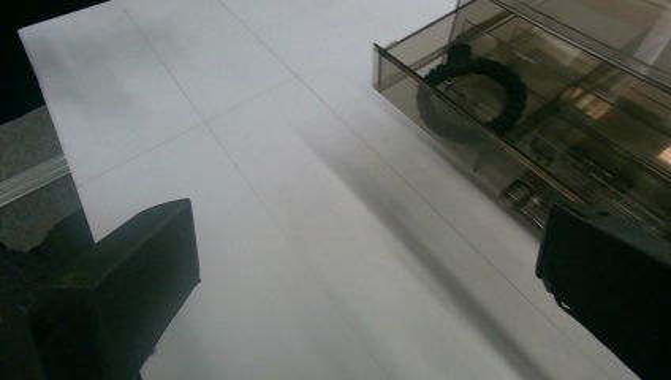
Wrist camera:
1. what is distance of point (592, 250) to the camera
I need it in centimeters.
Depth: 7.4cm.
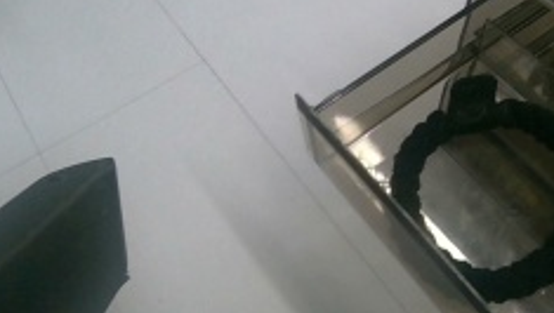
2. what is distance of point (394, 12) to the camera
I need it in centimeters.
Depth: 27.1cm.
